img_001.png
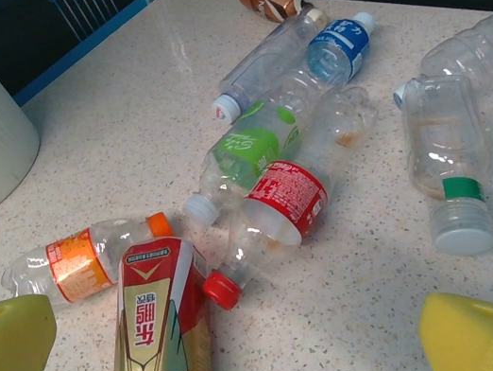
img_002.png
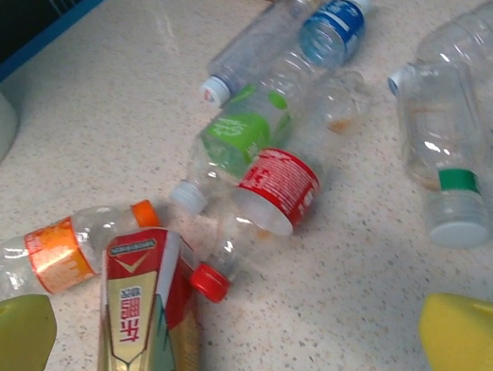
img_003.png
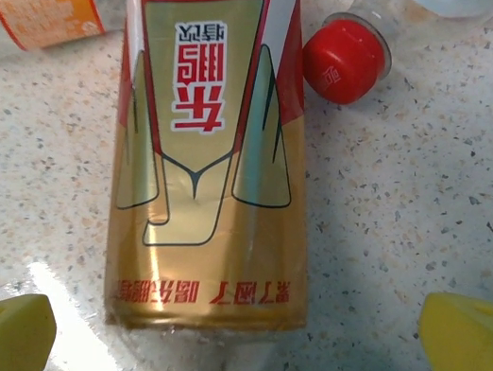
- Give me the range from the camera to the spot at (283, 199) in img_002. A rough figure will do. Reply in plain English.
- About 11 inches from the camera.
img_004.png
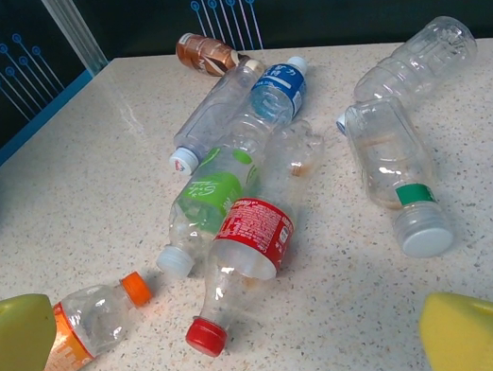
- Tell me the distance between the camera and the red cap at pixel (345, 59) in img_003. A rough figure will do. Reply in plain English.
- Looks like 5 inches.
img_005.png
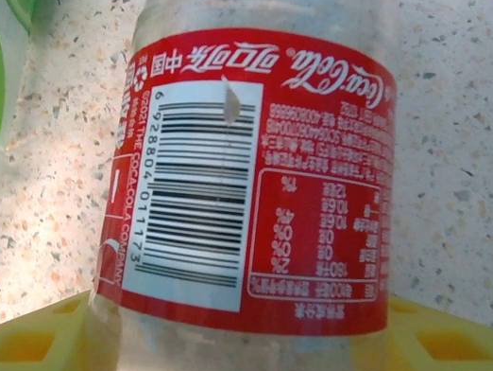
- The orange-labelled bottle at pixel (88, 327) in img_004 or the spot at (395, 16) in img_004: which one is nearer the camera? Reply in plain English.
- The orange-labelled bottle at pixel (88, 327) in img_004 is in front.
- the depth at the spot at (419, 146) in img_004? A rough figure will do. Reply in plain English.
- 13 inches from the camera.
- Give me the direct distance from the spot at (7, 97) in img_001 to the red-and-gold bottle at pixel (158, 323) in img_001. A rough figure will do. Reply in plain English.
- Somewhere around 16 inches.
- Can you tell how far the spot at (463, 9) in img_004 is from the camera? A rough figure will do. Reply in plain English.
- Roughly 19 inches.
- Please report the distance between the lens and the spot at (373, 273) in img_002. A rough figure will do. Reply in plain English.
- That's 12 inches.
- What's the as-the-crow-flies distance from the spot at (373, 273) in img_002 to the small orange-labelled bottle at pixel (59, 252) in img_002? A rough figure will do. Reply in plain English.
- Straight line: 10 inches.
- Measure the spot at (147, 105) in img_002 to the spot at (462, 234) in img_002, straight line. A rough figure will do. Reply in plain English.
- Roughly 15 inches.
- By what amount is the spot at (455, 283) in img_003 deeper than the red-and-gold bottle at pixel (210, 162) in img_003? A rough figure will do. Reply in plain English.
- 2 inches more distance.
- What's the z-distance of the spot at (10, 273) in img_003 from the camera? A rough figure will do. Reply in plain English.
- Its depth is about 6 inches.
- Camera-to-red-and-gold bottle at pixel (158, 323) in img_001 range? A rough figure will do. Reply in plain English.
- Around 10 inches.
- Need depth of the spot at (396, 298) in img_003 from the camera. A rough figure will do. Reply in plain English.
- It's 6 inches away.
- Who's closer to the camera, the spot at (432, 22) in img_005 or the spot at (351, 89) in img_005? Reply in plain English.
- Should be the spot at (351, 89) in img_005.
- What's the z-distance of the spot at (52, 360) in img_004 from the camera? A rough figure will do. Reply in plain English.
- Estimated at 12 inches.
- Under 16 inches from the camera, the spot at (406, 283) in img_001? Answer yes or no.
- yes
